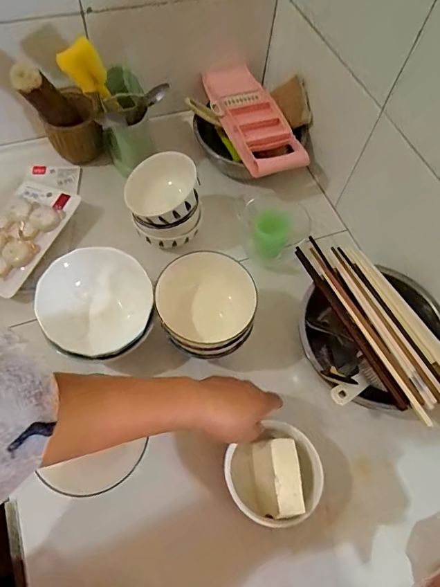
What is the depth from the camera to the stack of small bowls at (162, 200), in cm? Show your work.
Edge pixels: (162, 152), (162, 249)
Actual size parallel to the image plane ≈ 15.1 cm
Apparent size = 249 − 152 = 97 px
Focal length ≈ 410 px
Distance from the camera = focal length × actual size / apparent size = 410 × 15.1 / 97 = 63.8 cm
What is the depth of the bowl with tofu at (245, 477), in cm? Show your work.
Edge pixels: (273, 420), (273, 529)
Actual size parallel to the image plane ≈ 12.6 cm
Apparent size = 529 − 420 = 109 px
Distance from the camera = focal length × actual size / apparent size = 410 × 12.6 / 109 = 47.4 cm
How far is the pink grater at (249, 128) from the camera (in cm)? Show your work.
Edge pixels: (220, 69), (283, 171)
Actual size parallel to the image plane ≈ 21.1 cm
Apparent size = √((283 − 220)² + (171 − 69)²) = 120 px
Distance from the camera = focal length × actual size / apparent size = 410 × 21.1 / 120 = 72.1 cm
